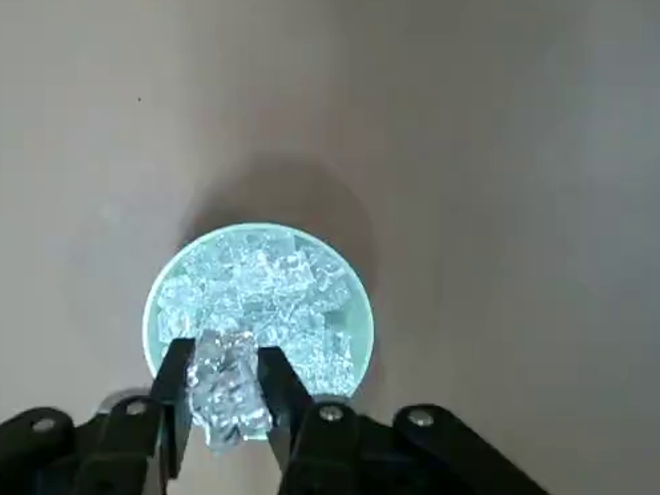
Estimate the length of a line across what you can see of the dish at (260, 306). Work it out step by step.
True size ≈ 13.0 cm
Opposite edges: (151, 290), (373, 319)
Size in pixels = √((373 - 151)² + (319 - 290)²) = 224 px
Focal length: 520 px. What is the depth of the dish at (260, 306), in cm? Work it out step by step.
Depth = focal length · true size / size in pixels = 520 · 13.0 / 224 = 30.2 cm
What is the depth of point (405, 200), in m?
0.342
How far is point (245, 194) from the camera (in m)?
0.340
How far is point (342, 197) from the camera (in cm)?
34.1
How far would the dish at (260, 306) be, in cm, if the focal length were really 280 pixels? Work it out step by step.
Depth = focal length · true size / size in pixels = 280 · 13.0 / 224 = 16.2 cm
